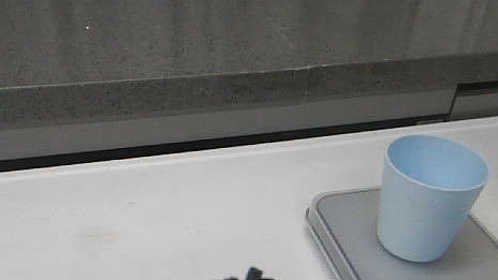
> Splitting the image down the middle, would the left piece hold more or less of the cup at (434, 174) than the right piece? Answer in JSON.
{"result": "less"}
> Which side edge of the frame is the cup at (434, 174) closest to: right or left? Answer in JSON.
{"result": "right"}
